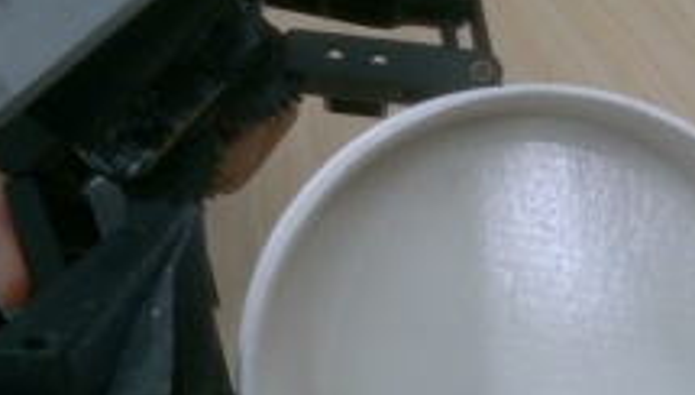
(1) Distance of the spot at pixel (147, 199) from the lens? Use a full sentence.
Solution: Measured from the camera, the spot at pixel (147, 199) is 15.3 centimeters away.
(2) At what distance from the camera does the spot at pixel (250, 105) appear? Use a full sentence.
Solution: Looking through the camera, the spot at pixel (250, 105) is about 15.6 centimeters away.
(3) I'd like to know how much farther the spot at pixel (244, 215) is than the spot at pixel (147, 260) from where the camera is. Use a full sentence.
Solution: The range offset of the spot at pixel (244, 215) beyond the spot at pixel (147, 260) is 22.4 centimeters.
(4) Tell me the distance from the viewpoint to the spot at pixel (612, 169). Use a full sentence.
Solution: Relative to the camera, the spot at pixel (612, 169) sits at a depth of 7.0 centimeters.
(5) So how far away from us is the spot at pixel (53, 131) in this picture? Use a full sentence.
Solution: The distance from the camera to the spot at pixel (53, 131) is 13.2 centimeters.
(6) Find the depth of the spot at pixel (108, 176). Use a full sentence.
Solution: Measured from the camera, the spot at pixel (108, 176) is 14.7 centimeters away.
